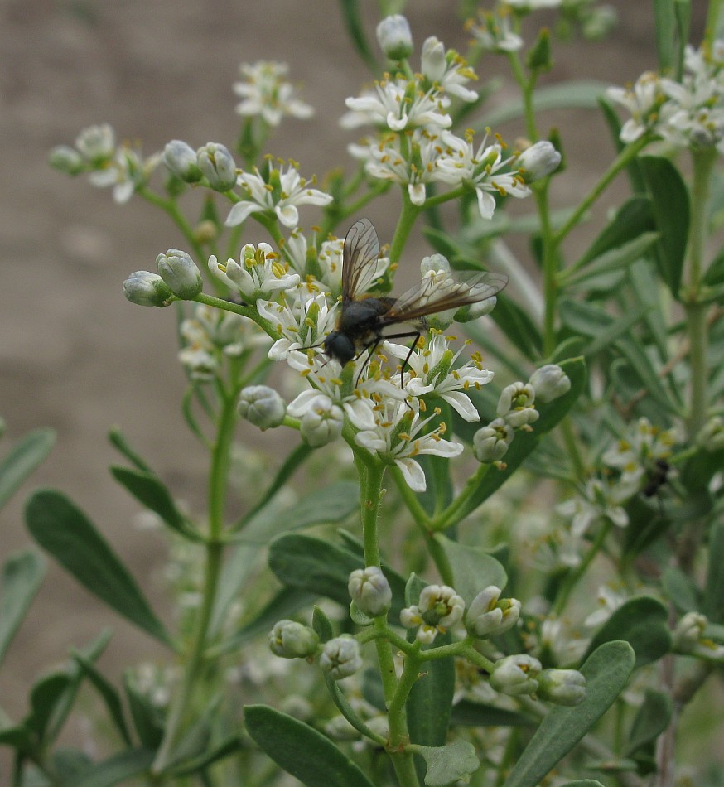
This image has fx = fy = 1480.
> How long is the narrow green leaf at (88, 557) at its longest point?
20 mm.
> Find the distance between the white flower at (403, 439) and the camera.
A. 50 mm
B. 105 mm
B.
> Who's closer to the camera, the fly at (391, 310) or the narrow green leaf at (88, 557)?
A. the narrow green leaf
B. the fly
B.
